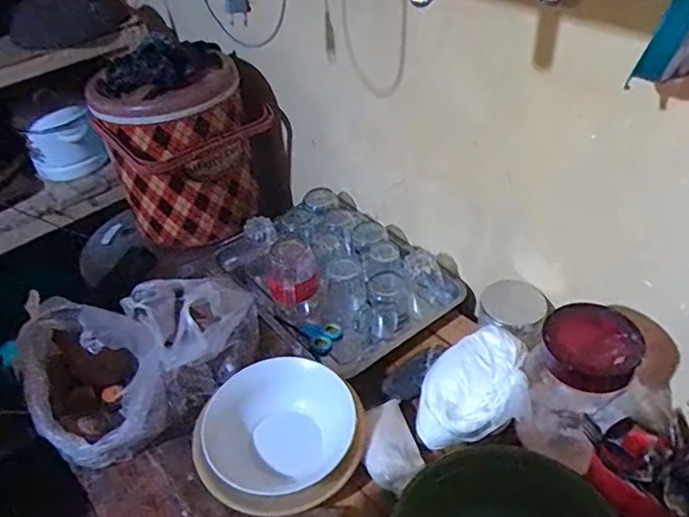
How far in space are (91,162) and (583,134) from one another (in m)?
1.222

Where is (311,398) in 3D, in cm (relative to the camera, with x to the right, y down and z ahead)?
(-4.5, 19.1, 79.4)

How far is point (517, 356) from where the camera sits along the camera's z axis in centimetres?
69.6

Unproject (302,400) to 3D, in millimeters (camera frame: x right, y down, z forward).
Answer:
(-57, 194, 797)

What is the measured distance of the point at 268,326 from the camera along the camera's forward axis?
953 millimetres

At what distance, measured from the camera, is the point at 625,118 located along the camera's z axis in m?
0.626

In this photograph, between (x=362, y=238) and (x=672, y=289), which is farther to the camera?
(x=362, y=238)

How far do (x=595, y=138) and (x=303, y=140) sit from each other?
24.69 inches

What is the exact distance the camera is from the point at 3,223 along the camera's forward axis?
1.420 meters

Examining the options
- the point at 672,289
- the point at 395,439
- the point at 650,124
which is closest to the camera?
the point at 650,124

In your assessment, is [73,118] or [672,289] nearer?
[672,289]

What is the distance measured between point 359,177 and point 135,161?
1.358ft

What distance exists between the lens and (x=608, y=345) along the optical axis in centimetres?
62.1

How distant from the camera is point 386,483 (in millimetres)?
708

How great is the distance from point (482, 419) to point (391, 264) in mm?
319

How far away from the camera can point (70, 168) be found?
1.487 m

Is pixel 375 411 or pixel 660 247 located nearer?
pixel 660 247

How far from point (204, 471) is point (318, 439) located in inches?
6.41

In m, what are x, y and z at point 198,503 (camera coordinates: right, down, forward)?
(-0.189, 0.316, 0.752)

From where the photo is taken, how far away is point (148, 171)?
1.090 m

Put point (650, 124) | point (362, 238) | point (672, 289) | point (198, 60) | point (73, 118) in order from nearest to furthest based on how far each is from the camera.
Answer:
point (650, 124)
point (672, 289)
point (362, 238)
point (198, 60)
point (73, 118)

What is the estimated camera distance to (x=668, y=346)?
27.59 inches

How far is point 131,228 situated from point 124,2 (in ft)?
2.375
